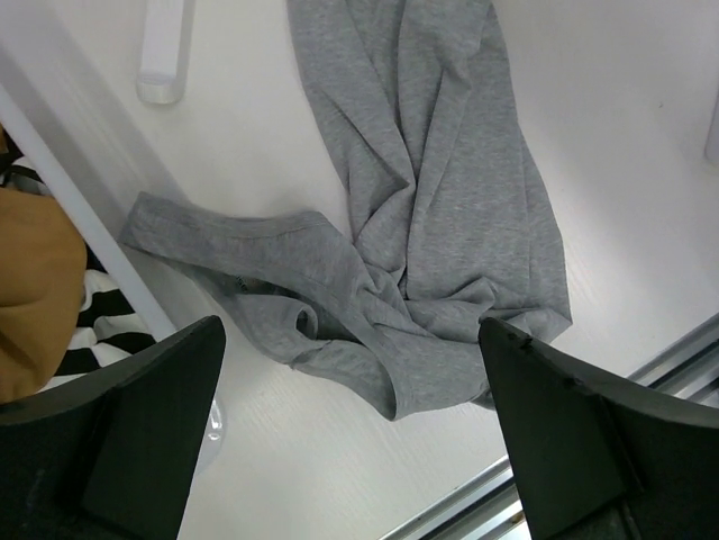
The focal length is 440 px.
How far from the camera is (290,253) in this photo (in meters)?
0.34

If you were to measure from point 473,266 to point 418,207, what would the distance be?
67 mm

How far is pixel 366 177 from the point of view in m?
0.37

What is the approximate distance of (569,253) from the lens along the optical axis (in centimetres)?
38.6

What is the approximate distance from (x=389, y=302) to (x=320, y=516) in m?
0.20

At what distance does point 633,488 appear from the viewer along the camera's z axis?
0.07m

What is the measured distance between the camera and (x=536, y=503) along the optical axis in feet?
0.36

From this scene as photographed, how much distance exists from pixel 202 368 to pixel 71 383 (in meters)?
0.04

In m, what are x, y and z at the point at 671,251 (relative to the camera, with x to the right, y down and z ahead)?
(0.280, -0.020, 0.391)

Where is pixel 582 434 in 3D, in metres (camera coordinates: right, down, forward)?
(0.044, 0.032, 0.086)

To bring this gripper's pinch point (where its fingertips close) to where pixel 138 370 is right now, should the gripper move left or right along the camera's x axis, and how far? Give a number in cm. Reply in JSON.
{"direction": "left", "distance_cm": 4.8}

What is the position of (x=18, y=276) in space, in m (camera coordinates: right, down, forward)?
(-0.210, 0.001, 0.265)

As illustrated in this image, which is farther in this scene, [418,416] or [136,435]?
[418,416]

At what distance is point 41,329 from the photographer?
26.9cm

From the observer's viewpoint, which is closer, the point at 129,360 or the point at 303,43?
the point at 129,360

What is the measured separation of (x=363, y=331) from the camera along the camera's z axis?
334 mm

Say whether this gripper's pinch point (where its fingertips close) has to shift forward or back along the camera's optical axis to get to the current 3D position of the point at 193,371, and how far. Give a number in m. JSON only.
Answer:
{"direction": "back", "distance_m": 0.026}

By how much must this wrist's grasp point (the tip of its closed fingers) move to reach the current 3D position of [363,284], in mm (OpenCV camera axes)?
(4, -12, 189)

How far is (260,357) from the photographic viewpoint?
371mm

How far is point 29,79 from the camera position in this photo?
36.1 centimetres

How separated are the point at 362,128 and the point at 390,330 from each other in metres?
0.17

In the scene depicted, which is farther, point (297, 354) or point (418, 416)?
point (418, 416)

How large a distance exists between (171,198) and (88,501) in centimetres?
33.0

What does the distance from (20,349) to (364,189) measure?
26.1 cm

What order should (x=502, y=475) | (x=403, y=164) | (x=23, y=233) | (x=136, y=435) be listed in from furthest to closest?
(x=502, y=475), (x=403, y=164), (x=23, y=233), (x=136, y=435)

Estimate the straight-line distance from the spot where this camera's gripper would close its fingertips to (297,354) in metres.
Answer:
0.19

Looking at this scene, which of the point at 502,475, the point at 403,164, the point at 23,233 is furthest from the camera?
the point at 502,475
